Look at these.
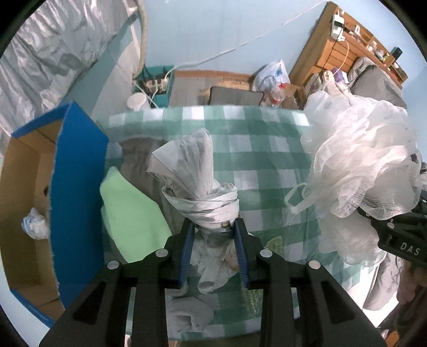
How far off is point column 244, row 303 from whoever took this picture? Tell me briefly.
Somewhere near 18.5 cm.
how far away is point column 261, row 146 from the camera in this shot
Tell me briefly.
About 24.8 cm.
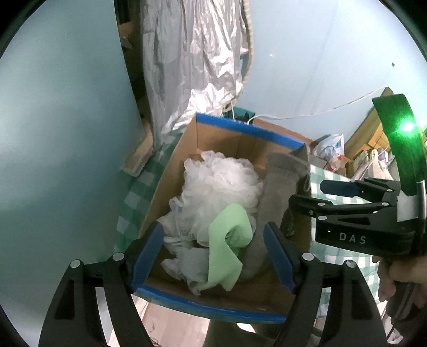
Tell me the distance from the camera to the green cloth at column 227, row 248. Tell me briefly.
Roughly 17.0 cm.
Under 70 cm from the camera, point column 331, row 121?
No
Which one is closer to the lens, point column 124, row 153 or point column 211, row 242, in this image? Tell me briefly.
Point column 211, row 242, I think.
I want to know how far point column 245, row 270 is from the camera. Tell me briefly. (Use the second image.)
Approximately 20.2 cm.
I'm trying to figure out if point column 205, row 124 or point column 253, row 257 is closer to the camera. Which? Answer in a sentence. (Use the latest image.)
That's point column 253, row 257.
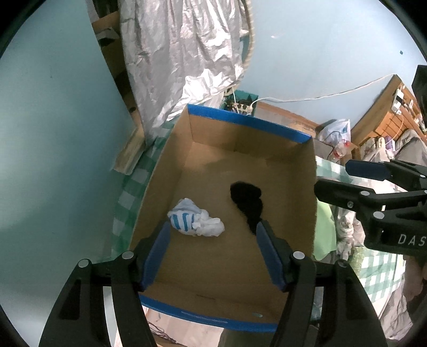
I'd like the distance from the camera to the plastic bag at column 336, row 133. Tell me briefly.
Around 99.0 cm.
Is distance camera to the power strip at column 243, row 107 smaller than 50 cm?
No
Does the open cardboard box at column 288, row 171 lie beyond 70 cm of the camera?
No
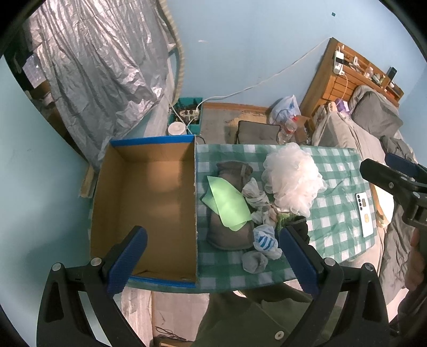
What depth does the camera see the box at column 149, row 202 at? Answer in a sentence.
It's about 39.5 cm away.
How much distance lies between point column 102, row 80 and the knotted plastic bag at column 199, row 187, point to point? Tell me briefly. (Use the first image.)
Around 85.2 cm.
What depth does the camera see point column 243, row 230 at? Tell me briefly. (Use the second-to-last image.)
Close to 28.1 cm.
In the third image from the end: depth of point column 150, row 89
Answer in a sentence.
That's 25.5 cm.
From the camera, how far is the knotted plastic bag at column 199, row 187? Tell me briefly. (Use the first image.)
Looks like 9.4 cm.
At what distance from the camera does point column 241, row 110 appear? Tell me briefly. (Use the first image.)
26.1 cm.
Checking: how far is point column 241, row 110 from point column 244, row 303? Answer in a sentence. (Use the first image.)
I get 30.9 cm.
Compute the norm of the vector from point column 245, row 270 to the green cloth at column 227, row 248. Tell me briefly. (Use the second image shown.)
About 7.0 cm.
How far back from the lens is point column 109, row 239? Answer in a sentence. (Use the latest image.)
I'd estimate 31.8 cm.
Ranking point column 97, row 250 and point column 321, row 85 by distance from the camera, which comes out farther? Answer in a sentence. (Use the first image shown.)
The more distant is point column 321, row 85.
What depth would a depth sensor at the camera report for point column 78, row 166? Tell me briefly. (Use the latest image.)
Close to 34.6 cm.
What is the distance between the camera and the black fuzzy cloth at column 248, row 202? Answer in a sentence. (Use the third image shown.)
It's roughly 27.8 cm from the lens.
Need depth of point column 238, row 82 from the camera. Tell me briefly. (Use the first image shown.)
About 115.9 cm from the camera.
